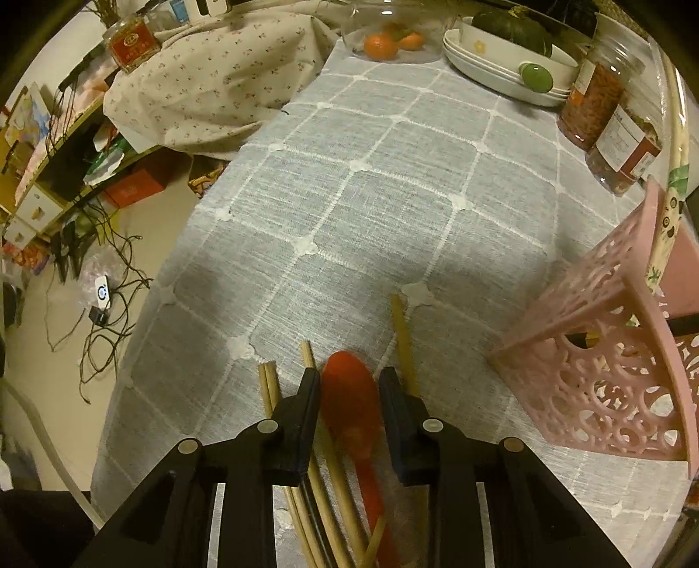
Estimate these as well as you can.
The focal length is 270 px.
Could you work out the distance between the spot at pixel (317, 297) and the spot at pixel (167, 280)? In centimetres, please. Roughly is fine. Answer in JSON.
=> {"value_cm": 11}
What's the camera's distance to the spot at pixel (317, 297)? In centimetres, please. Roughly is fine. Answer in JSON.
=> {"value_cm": 14}
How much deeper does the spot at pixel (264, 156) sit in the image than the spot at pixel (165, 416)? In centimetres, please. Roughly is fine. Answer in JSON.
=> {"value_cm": 5}
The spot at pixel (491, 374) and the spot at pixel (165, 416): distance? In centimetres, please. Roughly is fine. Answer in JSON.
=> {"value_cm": 19}
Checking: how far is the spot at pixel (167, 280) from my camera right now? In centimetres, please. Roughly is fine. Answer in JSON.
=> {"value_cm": 16}
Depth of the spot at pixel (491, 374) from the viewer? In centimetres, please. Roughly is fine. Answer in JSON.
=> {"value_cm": 12}
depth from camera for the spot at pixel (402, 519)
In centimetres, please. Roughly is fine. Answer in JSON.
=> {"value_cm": 10}
